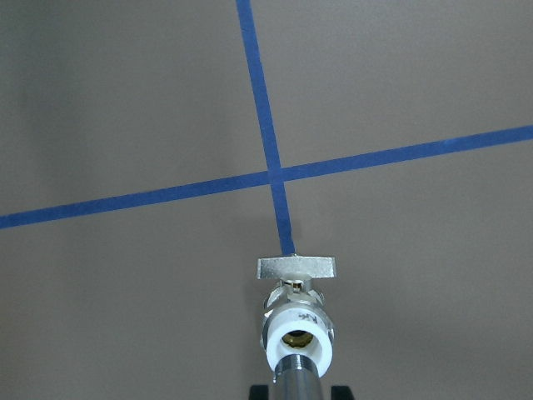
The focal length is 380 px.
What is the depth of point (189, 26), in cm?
27.4
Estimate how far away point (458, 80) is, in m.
0.27
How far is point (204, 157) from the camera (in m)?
0.28
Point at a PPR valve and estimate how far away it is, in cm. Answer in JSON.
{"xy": [298, 327], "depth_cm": 19.2}
